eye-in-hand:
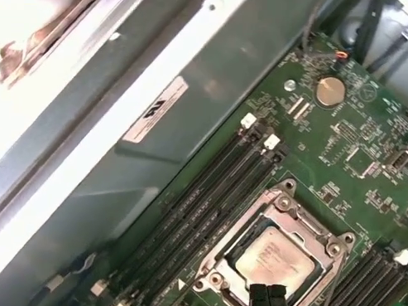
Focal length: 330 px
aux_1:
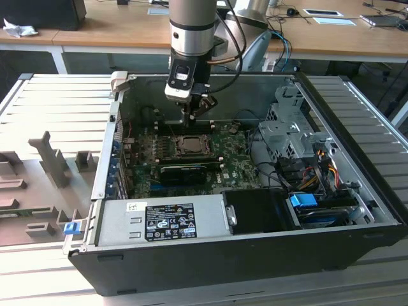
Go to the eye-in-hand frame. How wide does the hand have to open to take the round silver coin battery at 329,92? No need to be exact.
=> about 0.02 meters
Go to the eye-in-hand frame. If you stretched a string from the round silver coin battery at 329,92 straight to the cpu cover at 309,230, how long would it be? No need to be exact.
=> about 0.09 meters
